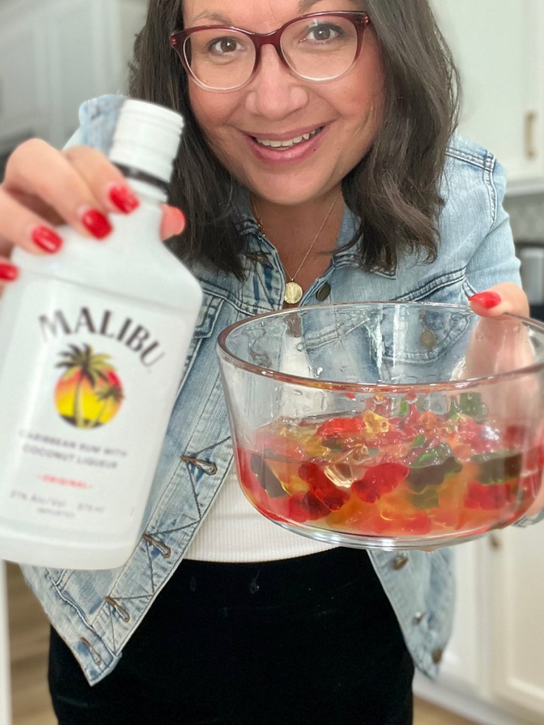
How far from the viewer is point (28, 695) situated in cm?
215

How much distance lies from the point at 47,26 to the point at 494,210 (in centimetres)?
388

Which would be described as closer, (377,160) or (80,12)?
(377,160)

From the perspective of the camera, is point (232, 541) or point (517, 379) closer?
point (517, 379)

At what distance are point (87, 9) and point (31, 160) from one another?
3.78 meters

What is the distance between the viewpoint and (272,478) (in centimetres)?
52

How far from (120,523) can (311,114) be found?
13.7 inches

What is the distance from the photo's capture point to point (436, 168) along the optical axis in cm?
73

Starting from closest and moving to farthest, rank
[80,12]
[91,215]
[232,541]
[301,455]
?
[91,215] → [301,455] → [232,541] → [80,12]

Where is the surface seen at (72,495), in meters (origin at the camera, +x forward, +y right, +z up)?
(0.41, -0.10, -0.07)

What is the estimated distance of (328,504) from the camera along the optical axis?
497 mm

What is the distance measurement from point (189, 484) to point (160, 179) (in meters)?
0.36

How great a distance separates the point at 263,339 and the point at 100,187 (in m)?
0.24

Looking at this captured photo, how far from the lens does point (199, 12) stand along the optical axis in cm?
61

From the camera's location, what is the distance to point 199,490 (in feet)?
2.35

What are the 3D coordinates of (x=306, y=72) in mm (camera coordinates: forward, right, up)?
(614, 25, 213)

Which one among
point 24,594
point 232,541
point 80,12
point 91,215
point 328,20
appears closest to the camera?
point 91,215

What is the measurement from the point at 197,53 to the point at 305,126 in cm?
10

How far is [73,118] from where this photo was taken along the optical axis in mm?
3982

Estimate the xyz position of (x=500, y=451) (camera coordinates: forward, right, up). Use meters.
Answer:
(0.48, 0.13, -0.05)

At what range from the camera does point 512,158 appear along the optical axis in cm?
206

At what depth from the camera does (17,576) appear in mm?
3120
